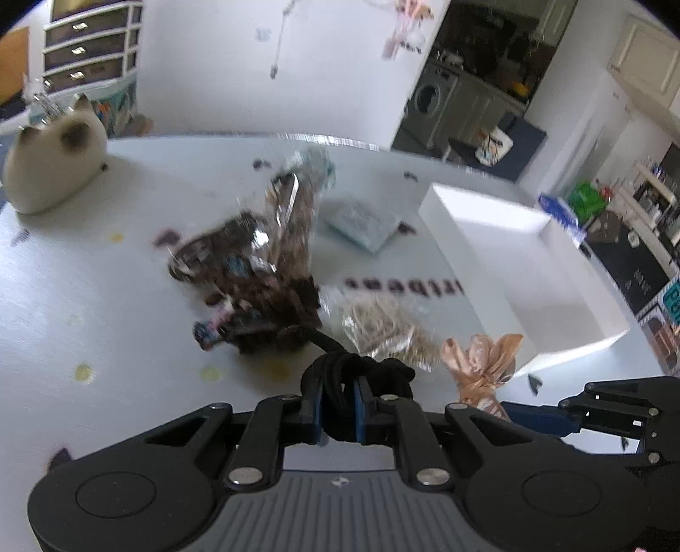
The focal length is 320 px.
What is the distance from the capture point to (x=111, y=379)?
7.57 inches

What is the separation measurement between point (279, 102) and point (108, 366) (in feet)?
4.072

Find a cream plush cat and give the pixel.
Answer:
(55, 165)

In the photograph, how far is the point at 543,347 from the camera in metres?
0.335

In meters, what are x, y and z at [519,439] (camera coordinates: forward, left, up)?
(0.071, -0.049, -0.035)

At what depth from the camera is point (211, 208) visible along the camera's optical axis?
0.331 metres

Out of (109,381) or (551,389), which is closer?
(109,381)

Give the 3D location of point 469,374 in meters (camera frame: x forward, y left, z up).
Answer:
(0.197, -0.087, -0.043)

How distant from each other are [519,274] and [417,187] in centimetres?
21.8

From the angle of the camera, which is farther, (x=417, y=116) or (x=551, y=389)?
(x=417, y=116)

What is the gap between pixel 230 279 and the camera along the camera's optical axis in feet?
0.728

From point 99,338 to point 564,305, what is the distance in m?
0.589

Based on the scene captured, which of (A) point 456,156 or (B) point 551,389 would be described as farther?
(A) point 456,156

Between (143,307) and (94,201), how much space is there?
200 millimetres

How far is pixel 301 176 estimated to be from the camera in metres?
0.304

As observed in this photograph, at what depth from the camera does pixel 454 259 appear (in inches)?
14.41

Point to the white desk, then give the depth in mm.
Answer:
(106, 297), 230 mm

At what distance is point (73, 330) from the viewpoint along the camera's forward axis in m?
0.201

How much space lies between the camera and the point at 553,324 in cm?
37.0

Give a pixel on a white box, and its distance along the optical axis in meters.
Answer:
(522,263), 0.437 meters

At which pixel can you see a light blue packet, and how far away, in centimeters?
[361, 223], 37.0 centimeters
